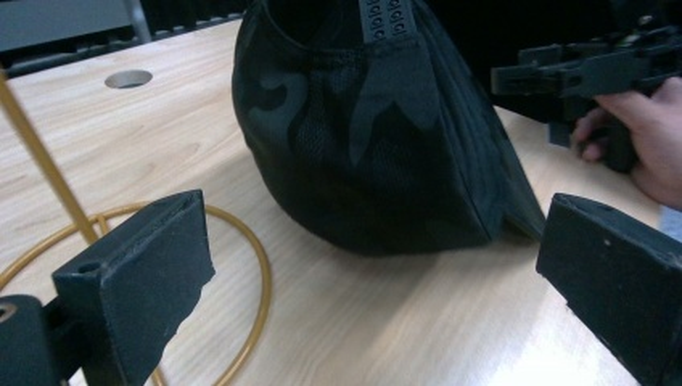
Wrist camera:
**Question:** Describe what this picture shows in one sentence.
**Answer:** A dark camouflage-patterned cap sits on a light wooden table between two black gripper jaws, with a yellow cable on the left and a hand holding a black device on the right.

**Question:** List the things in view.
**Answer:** Dark cap, wooden table, yellow cable, black gripper jaws, hand, black handheld device

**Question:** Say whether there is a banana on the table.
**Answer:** No, there isn't.

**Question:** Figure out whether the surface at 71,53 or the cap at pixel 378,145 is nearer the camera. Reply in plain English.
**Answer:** I'd say the cap at pixel 378,145.

